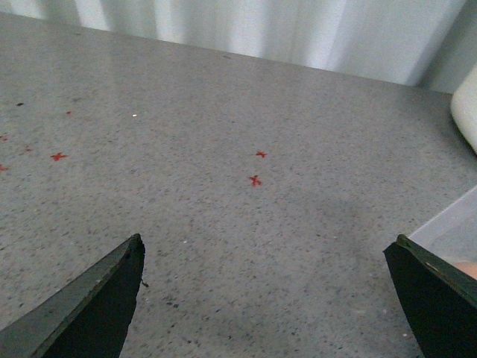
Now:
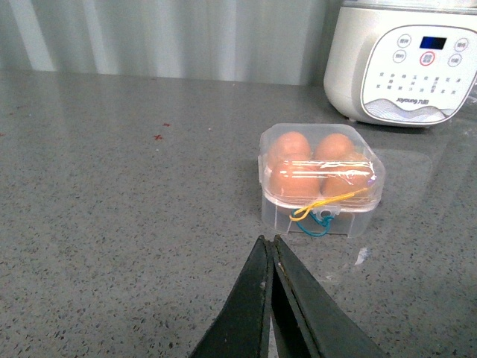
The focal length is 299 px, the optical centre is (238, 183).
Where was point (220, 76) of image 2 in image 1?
[305, 61]
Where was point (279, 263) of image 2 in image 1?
on the gripper
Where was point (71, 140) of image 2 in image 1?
[145, 173]
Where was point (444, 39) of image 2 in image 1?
out of view
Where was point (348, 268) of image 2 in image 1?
out of view
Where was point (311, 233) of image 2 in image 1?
out of view
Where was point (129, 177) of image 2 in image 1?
[231, 262]
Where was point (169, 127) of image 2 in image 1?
[262, 157]
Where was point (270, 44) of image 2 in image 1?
[379, 30]
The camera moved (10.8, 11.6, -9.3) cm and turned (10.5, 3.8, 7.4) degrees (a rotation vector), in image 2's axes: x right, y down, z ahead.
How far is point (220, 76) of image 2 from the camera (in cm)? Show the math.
In image 1: (305, 61)
Lens distortion: small
Without the rotation = (305, 61) rotated by (-10.5, -3.8, -7.4) degrees = (270, 116)
Disparity in x = 270 - 220 = 50 px
Pixels from centre = 270 - 238 = 32 px
Depth = (focal length × move right - pixels from centre × move ahead) / disparity = (299 × 10.8 - 32 × (-9.3)) / 50 = (3229.2 - (-297.6)) / 50 = 3526.8 / 50 = 70.5 cm
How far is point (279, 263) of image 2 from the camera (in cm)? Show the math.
In image 1: it moves with the camera, so can't triangulate
Estimated depth ≈ 8.2 cm
